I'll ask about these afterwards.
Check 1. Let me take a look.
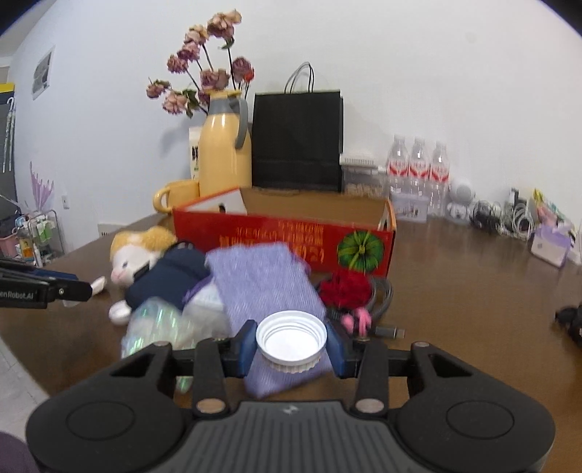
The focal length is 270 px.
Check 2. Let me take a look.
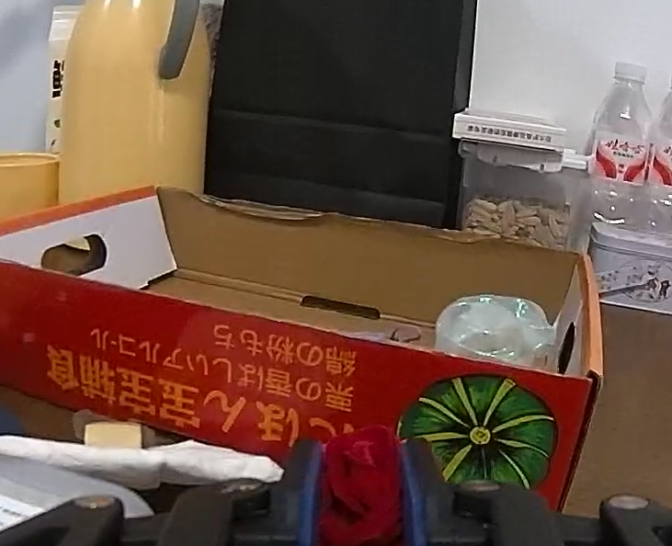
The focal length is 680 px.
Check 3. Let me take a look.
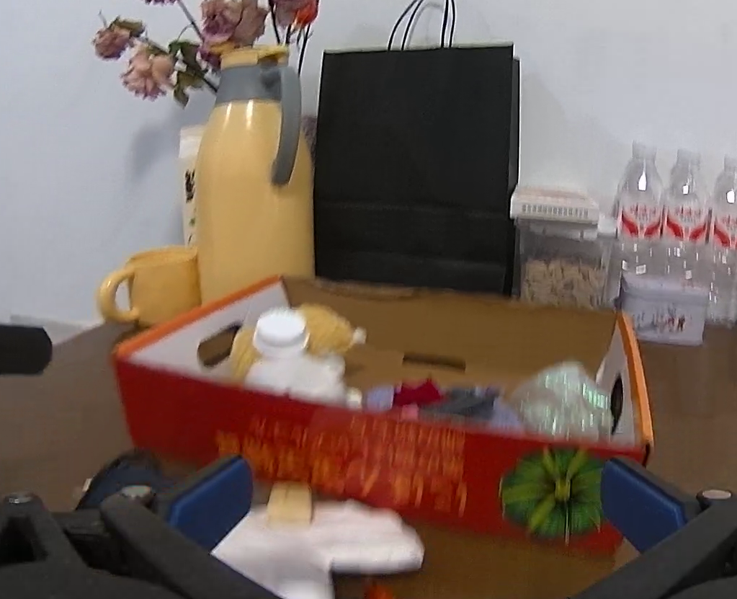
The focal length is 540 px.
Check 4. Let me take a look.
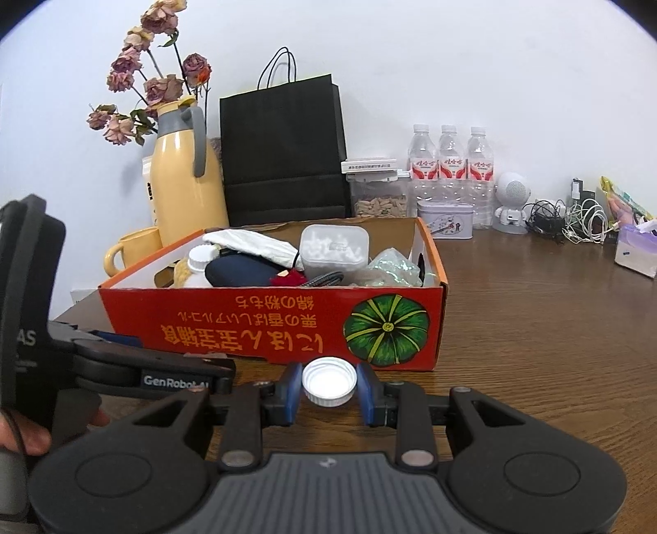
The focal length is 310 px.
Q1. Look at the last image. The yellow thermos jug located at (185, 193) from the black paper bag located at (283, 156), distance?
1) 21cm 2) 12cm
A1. 1) 21cm

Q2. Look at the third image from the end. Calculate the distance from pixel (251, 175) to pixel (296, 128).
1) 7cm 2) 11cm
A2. 1) 7cm

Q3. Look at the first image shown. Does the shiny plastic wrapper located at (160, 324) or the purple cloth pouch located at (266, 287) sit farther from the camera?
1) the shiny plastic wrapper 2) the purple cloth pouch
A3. 2) the purple cloth pouch

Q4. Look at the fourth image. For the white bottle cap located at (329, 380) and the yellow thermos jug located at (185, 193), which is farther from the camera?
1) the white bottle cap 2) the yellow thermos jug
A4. 2) the yellow thermos jug

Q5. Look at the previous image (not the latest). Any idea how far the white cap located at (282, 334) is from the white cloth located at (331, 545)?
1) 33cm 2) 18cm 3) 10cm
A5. 2) 18cm

